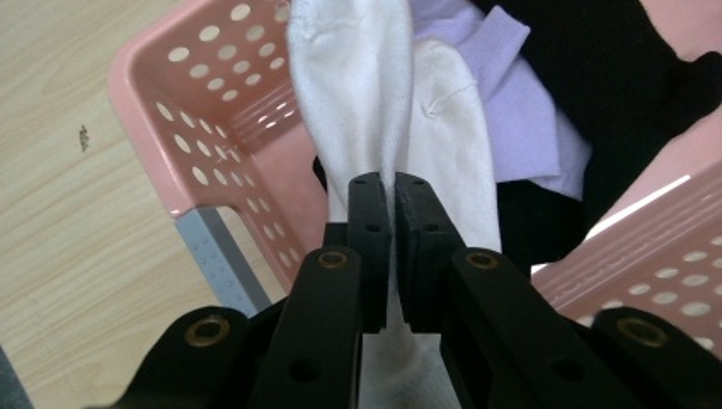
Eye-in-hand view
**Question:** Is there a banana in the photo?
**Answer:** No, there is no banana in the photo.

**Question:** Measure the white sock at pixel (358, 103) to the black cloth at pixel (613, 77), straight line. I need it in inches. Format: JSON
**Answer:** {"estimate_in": 6}

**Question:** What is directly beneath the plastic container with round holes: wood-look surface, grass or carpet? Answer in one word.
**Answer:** Wood

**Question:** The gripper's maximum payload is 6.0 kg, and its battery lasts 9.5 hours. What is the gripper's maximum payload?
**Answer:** 6.0 kg

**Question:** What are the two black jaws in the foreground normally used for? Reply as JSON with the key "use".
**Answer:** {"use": "gripping and picking up objects"}

